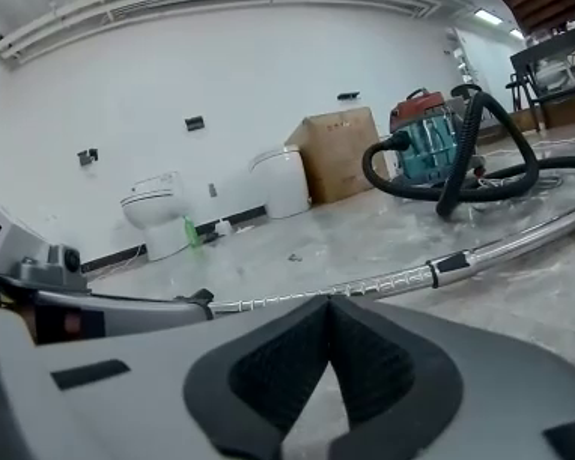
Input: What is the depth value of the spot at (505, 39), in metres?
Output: approx. 2.840 m
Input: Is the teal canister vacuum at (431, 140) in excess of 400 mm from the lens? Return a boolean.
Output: true
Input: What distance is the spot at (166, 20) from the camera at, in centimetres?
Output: approx. 178.5 cm
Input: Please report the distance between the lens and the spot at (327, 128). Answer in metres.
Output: approx. 1.479 m
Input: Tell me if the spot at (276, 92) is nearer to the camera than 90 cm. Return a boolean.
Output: false
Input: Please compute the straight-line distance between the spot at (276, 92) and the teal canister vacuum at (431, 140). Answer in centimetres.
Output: approx. 195.3 cm
